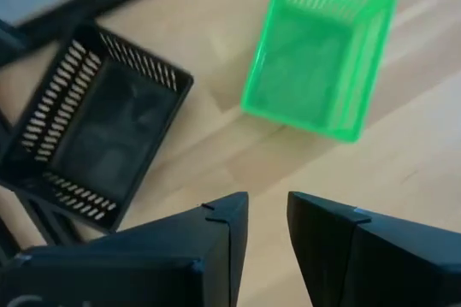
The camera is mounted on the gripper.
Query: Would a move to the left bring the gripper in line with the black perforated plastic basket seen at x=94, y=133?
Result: Yes.
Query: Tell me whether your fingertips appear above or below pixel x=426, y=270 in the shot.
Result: Above.
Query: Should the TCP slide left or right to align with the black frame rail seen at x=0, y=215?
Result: Left.
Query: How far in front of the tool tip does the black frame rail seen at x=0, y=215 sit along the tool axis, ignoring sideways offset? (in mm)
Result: 132mm.
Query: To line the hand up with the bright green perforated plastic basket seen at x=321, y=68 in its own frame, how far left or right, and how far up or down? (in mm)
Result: Right: 75mm, up: 42mm.
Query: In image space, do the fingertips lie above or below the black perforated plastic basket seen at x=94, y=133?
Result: Below.
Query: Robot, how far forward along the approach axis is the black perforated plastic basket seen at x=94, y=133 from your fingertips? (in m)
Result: 0.167m.
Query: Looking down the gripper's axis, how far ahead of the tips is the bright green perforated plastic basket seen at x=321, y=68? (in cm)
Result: 21.9cm.
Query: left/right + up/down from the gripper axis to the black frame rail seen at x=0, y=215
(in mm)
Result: Left: 244mm, down: 89mm.
